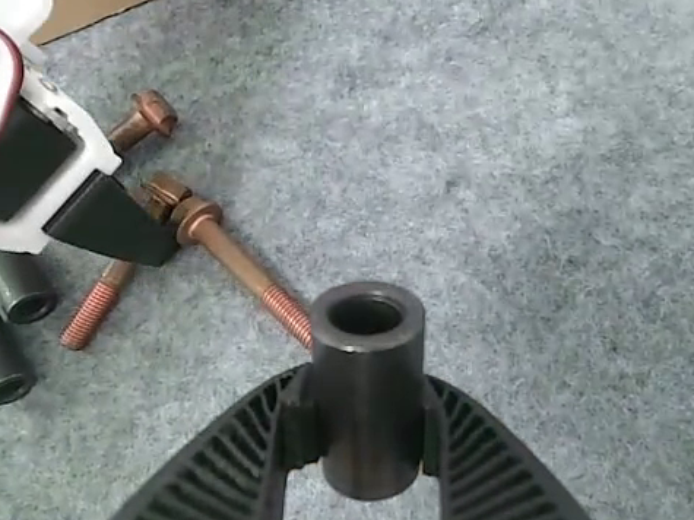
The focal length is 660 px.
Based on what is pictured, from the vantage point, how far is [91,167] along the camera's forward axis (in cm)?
20.8

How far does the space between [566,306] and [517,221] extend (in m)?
0.036

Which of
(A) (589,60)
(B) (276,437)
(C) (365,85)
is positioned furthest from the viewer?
(C) (365,85)

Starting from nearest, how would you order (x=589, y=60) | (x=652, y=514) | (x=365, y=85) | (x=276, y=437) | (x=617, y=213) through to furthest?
(x=276, y=437)
(x=652, y=514)
(x=617, y=213)
(x=589, y=60)
(x=365, y=85)

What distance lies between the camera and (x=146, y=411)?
24.6cm

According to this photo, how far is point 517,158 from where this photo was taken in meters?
0.242

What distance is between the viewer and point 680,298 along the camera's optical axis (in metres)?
0.212

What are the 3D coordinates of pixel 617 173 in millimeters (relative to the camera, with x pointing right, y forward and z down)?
(97, 231, -31)

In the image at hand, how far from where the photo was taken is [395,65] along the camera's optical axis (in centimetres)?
26.9

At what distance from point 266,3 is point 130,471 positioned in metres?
0.199

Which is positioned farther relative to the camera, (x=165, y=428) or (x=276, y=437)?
(x=165, y=428)

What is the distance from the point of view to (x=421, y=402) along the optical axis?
11.8cm

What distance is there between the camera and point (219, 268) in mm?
258

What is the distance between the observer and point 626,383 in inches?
8.16

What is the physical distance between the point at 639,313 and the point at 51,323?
21.9 cm

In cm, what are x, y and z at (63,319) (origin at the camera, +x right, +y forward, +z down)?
(-11.0, 26.8, 2.3)

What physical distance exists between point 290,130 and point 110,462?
0.465ft

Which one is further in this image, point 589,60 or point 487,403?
point 589,60

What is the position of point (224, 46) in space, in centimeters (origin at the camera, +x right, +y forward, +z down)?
(-5.2, 29.4, -9.2)

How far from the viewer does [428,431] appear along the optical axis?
11.8 cm

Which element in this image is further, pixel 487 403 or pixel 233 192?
pixel 233 192

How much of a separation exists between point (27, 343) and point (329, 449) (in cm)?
19.1

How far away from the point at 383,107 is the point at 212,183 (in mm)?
75
